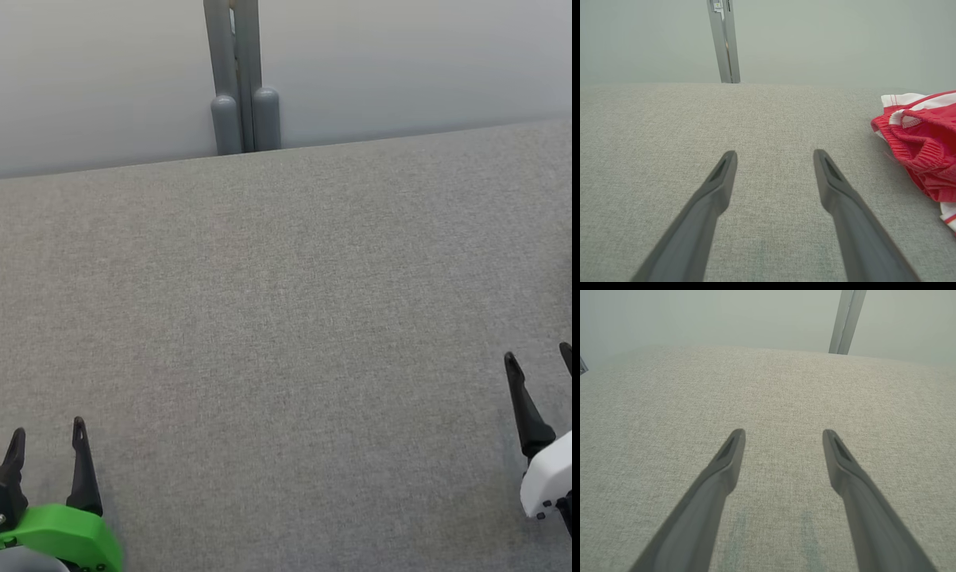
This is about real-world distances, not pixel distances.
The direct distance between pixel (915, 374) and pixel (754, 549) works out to 368 mm.
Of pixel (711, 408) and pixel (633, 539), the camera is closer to pixel (633, 539).
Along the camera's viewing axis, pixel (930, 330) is 577 mm out.
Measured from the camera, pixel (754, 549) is 136 mm away.
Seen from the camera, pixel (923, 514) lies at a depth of 148 mm.
